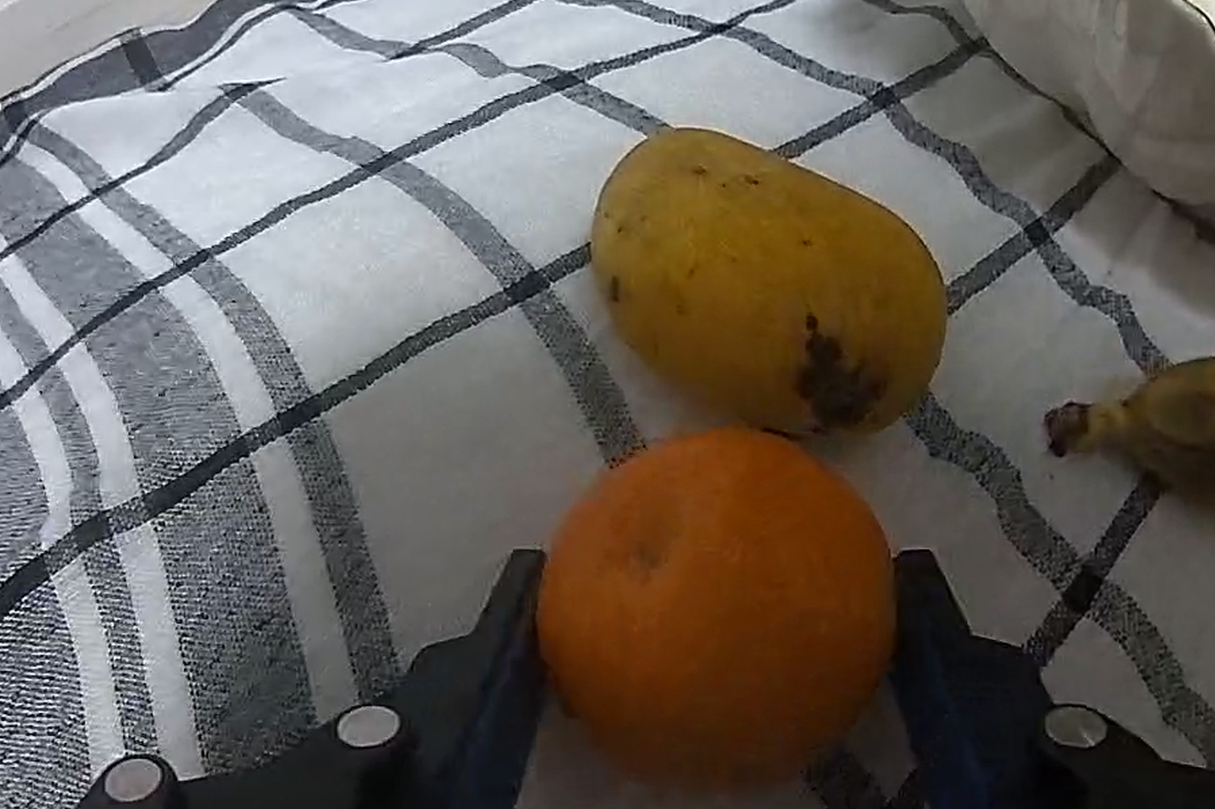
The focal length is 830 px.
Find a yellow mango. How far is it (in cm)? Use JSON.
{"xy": [763, 284], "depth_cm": 12.6}
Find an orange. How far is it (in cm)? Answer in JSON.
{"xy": [717, 589], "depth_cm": 8.9}
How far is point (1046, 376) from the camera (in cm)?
15.8
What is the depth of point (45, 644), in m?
0.110
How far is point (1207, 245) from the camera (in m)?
0.186
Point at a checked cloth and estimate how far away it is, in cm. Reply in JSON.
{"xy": [191, 406], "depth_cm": 14.7}
